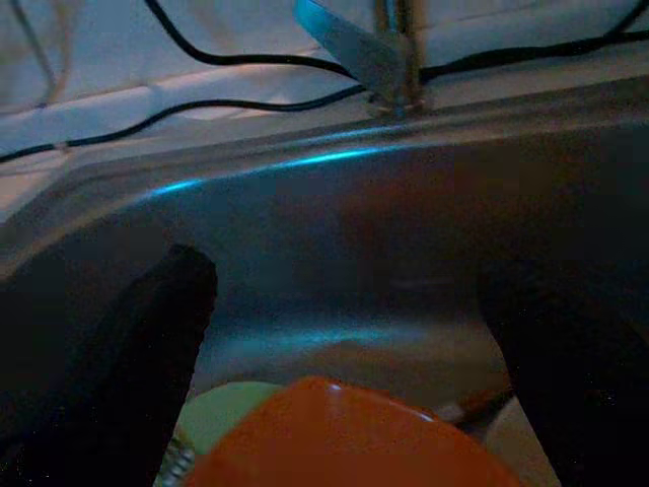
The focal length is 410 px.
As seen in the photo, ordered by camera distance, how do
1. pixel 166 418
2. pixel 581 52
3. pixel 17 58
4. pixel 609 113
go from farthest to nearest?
pixel 17 58, pixel 581 52, pixel 609 113, pixel 166 418

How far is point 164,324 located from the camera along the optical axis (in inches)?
2.88

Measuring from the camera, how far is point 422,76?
0.307 meters

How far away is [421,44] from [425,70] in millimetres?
19

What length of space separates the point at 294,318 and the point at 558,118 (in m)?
0.233

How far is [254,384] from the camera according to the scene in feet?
1.066

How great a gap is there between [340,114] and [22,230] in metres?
0.232

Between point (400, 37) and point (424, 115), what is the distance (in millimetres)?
51

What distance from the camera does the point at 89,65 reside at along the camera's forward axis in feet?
1.130

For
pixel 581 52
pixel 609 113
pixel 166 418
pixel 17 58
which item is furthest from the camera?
pixel 17 58

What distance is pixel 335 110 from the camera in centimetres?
30.4

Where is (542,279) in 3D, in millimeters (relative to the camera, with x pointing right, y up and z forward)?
(43, -9, 80)

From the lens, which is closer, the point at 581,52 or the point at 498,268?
the point at 498,268

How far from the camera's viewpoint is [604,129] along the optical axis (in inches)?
8.83

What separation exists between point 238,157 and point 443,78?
16.2 cm

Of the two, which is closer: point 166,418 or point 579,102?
point 166,418

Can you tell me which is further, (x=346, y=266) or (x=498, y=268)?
(x=346, y=266)

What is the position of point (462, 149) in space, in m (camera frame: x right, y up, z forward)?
(0.085, 0.053, 0.248)

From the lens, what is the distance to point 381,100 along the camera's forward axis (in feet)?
0.894

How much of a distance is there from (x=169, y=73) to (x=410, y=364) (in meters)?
0.307

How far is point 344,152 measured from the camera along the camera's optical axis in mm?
267

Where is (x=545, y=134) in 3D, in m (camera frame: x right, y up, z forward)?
(0.128, 0.059, 0.234)

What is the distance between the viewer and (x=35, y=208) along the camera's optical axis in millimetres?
292
